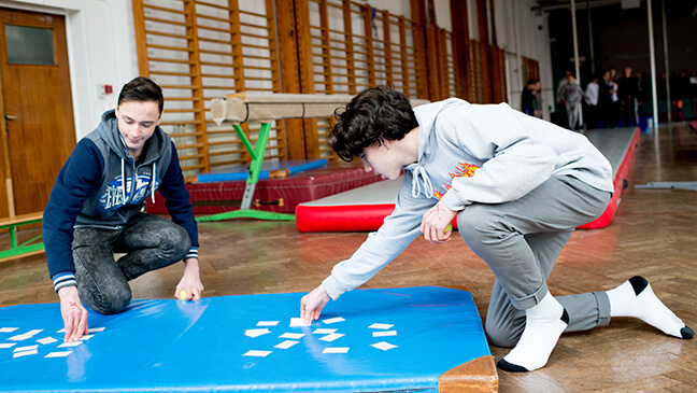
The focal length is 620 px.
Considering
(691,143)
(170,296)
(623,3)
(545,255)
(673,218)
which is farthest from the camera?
(623,3)

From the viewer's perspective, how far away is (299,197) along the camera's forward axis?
4.88 meters

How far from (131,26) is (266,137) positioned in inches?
72.7

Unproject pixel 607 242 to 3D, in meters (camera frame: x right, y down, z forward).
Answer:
(1.29, 0.23, 3.11)

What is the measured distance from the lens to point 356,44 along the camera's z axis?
9164 mm

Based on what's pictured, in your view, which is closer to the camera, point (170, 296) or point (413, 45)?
point (170, 296)

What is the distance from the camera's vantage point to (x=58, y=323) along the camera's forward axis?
6.64ft

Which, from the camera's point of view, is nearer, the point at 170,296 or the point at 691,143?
the point at 170,296

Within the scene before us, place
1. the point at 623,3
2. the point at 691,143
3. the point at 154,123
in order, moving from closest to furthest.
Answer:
1. the point at 154,123
2. the point at 691,143
3. the point at 623,3

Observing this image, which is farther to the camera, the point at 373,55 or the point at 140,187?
the point at 373,55

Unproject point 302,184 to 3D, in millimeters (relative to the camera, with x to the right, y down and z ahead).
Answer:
(-354, -92, 4828)

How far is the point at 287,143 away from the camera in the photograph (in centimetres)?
793

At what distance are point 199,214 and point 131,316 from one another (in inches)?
129

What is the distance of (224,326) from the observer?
1876mm

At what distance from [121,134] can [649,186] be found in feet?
14.0

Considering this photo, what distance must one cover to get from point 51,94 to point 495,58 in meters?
11.6

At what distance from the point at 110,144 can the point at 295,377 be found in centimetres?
111

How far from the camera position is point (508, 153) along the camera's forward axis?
1.45 meters

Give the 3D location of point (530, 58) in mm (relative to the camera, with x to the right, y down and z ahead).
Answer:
(5234, -3952, 17891)

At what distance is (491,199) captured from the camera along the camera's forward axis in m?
1.49

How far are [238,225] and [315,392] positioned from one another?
3384 millimetres

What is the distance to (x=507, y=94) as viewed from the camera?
15.9 metres

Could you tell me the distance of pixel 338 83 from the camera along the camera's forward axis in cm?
859
